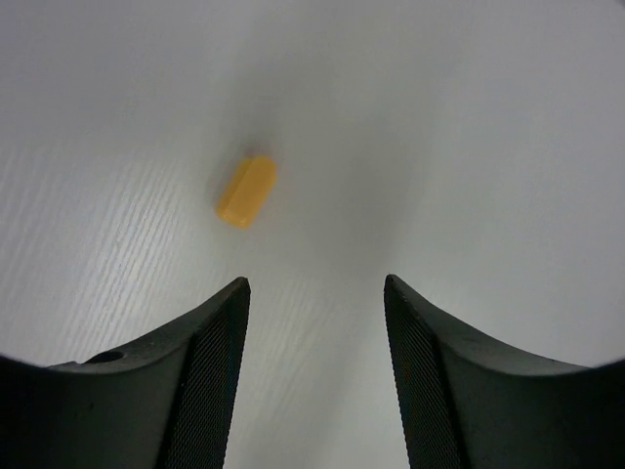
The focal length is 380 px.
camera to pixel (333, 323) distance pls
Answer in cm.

27.0 centimetres

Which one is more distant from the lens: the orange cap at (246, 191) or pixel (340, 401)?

pixel (340, 401)

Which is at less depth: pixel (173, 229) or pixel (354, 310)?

pixel (173, 229)

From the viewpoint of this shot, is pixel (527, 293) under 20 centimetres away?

no

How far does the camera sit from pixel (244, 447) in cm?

27.1 centimetres

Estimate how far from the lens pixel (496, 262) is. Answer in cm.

29.6 centimetres

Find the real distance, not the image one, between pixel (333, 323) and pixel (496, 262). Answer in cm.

13.7 centimetres

